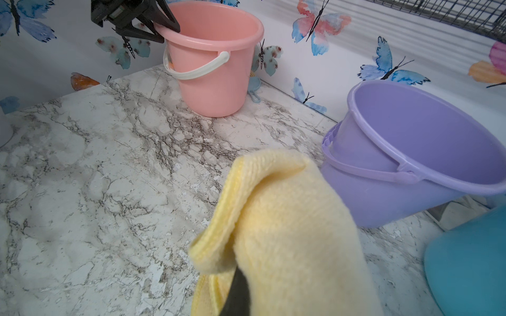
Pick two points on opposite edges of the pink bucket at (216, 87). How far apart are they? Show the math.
Actual size ≈ 17.0 cm
Edges: (166, 46), (250, 70)
Apparent size = √((250 − 166)² + (70 − 46)²) = 87 px
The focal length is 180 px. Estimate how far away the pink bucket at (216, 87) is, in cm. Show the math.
Distance = focal length × actual size ÷ apparent size = 180 × 17.0 ÷ 87 = 35.2 cm
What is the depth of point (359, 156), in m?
0.254
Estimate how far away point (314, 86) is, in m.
0.540
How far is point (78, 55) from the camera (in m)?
0.466
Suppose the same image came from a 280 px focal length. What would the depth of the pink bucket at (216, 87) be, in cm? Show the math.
Distance = focal length × actual size ÷ apparent size = 280 × 17.0 ÷ 87 = 54.7 cm
